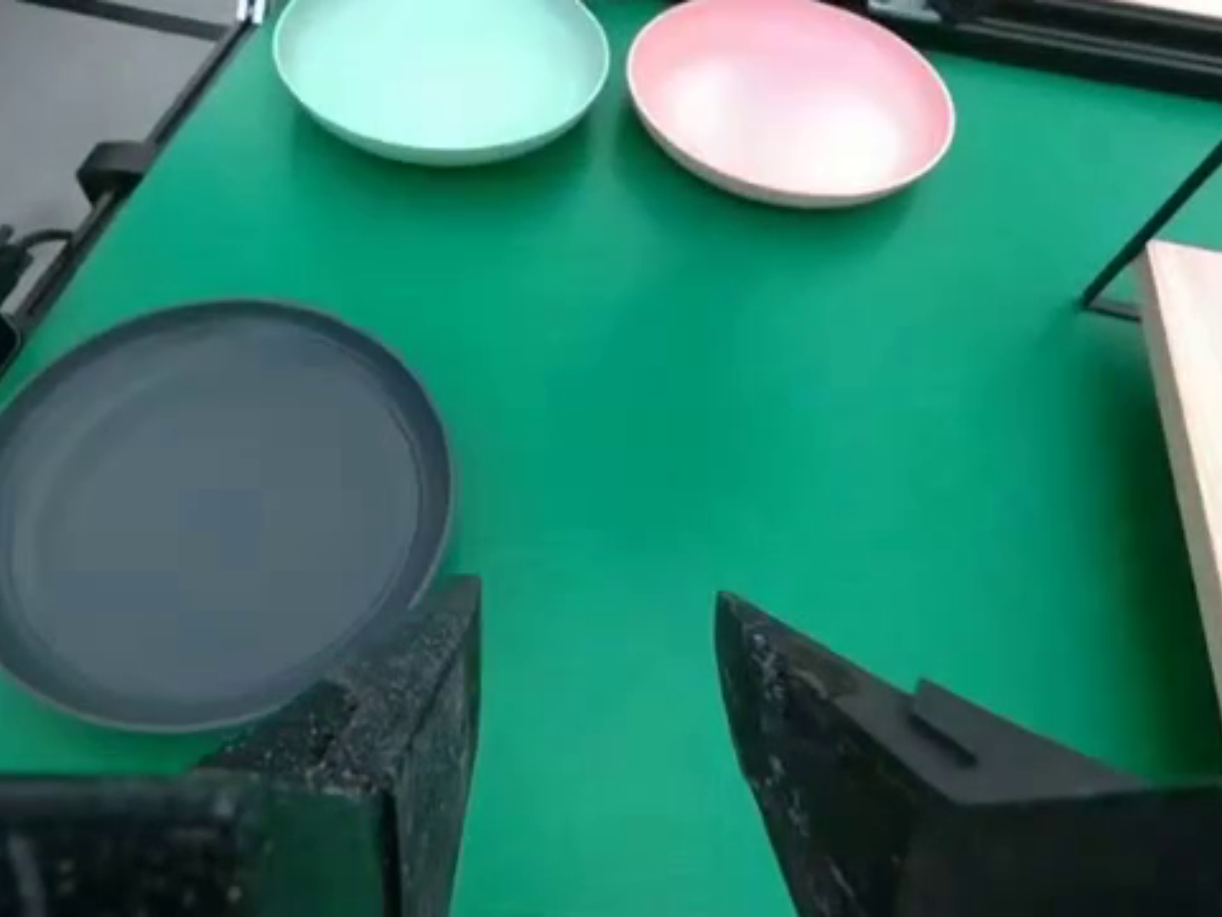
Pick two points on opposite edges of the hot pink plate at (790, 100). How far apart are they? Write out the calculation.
True span ~ 18.0 cm
Edge pixels: (637, 104), (950, 104)
Apparent span = 950 - 637 = 313 px
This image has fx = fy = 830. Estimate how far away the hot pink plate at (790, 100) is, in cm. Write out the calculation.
Distance from the camera = focal length * true span / apparent span = 830 * 18.0 / 313 = 47.7 cm
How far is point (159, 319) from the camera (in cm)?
36.4
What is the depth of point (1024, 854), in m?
0.049
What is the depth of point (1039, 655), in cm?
32.3
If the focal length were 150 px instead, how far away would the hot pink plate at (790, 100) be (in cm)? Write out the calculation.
Distance from the camera = focal length * true span / apparent span = 150 * 18.0 / 313 = 8.6 cm
